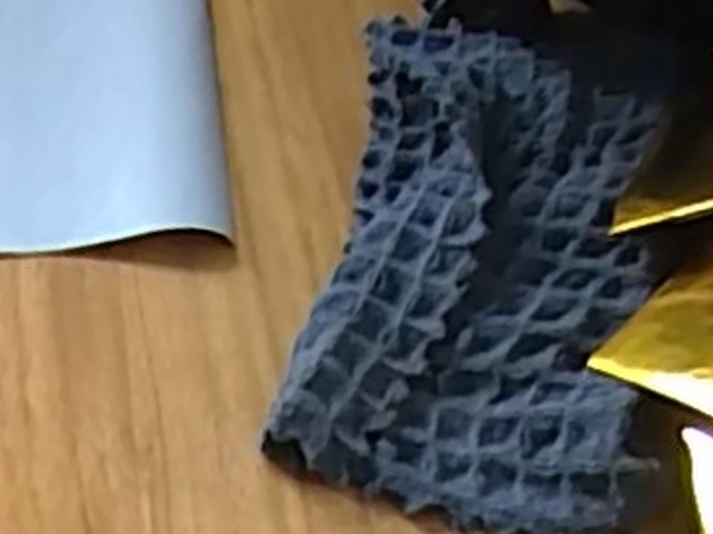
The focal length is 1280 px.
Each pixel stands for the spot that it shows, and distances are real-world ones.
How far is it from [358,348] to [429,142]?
0.296 ft

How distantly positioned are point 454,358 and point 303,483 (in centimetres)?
5.4

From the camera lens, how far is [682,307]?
346 millimetres

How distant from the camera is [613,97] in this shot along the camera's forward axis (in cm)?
41.3

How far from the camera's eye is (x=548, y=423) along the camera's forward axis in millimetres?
330

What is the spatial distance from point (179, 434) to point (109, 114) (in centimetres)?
12.2

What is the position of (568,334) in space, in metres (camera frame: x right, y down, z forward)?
(0.055, 0.018, 0.346)

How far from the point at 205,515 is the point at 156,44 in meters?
0.179

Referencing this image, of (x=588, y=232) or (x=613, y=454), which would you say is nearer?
(x=613, y=454)

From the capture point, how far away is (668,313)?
347 millimetres

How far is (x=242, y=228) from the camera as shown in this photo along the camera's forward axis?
37.1cm

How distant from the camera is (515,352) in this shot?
343 millimetres

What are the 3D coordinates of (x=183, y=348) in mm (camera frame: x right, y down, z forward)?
(-47, 22, 345)

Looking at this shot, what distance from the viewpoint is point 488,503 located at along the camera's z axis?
321 mm

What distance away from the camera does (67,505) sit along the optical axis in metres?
0.310

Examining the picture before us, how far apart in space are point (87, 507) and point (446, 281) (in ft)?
0.371

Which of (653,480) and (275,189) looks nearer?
(653,480)

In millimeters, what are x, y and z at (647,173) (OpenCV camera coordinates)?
(81, -27, 377)

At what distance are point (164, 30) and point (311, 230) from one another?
10.1 centimetres

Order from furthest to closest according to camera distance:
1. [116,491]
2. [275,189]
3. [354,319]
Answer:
[275,189] → [354,319] → [116,491]

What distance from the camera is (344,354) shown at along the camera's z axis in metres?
0.336

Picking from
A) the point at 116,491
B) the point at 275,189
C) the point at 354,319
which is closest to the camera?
the point at 116,491

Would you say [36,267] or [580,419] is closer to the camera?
[580,419]
